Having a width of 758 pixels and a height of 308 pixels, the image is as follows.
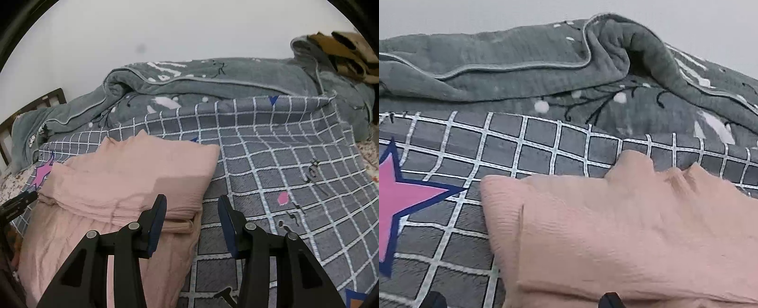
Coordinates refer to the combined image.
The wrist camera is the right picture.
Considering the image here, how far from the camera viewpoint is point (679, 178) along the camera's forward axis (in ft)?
1.072

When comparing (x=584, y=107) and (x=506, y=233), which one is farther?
(x=584, y=107)

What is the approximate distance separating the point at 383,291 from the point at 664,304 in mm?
172

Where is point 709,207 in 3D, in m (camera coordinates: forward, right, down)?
(0.288, 0.161, 0.051)

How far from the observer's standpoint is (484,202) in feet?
0.684

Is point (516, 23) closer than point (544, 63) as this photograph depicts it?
No

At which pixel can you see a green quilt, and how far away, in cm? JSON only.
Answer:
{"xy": [480, 65], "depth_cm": 36.7}

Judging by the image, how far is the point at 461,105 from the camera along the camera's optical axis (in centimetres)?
35.1

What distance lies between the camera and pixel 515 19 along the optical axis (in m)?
0.722

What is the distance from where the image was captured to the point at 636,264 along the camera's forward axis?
0.531ft

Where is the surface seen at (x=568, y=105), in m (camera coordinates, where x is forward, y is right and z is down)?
(0.389, 0.002, -0.068)

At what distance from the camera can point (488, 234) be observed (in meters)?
0.191

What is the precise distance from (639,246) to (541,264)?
0.236 feet

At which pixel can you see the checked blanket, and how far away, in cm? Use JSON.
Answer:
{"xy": [444, 272], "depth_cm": 15.9}

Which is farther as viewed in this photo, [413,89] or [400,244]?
[413,89]

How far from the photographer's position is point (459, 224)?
0.687 ft

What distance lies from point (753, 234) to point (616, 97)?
249mm

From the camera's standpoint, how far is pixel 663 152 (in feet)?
1.227

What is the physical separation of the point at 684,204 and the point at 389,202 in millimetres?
294

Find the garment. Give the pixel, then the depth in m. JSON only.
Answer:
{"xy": [659, 253], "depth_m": 0.178}
